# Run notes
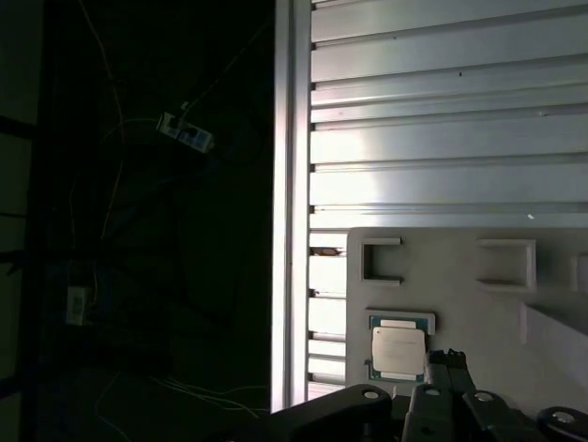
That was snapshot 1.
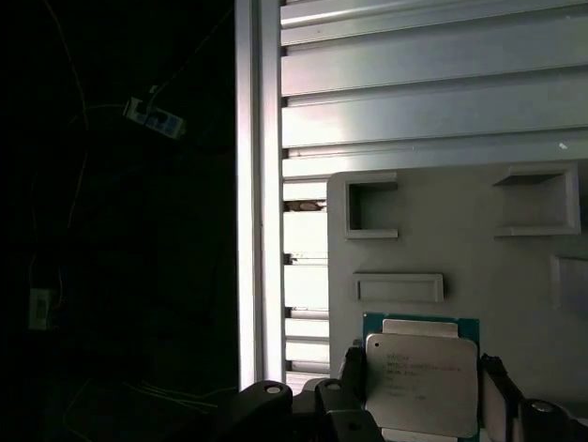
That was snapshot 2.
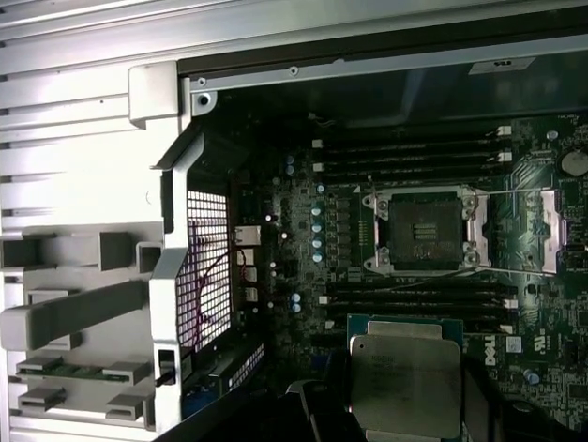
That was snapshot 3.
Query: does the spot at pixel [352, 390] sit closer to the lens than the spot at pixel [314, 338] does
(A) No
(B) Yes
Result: B
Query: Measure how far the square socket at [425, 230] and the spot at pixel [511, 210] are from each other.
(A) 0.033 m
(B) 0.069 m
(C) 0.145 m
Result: B
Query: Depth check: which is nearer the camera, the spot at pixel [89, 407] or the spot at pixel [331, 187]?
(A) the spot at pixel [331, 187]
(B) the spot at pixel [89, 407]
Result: A
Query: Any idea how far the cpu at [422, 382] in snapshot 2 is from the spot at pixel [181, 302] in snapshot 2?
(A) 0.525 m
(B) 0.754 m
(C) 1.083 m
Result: C
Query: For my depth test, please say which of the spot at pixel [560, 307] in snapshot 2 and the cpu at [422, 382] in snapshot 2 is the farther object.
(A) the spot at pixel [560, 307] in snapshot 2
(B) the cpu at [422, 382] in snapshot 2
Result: A
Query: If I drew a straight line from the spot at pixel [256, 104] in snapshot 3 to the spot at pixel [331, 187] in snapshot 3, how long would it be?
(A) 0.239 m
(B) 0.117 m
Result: B
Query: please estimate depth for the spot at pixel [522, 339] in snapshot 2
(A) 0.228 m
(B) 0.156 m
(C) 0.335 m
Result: A
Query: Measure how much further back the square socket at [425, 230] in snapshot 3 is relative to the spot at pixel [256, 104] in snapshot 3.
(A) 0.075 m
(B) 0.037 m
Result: A
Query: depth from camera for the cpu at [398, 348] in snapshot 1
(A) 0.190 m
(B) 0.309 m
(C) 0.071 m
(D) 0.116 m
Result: B
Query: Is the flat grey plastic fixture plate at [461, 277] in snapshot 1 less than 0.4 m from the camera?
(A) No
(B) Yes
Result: B
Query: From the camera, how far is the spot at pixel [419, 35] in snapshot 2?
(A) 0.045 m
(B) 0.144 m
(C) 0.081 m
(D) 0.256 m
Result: D
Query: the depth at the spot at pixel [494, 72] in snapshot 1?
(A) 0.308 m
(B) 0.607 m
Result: A
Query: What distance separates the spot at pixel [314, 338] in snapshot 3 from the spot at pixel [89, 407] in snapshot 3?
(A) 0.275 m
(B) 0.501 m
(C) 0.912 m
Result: A
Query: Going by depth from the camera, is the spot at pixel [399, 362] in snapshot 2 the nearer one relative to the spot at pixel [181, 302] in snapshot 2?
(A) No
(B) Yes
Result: B
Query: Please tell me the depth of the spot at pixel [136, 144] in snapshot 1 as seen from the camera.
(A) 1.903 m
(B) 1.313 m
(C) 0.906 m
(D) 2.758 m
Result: B
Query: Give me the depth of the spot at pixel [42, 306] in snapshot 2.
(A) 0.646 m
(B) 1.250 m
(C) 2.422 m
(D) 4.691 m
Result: B
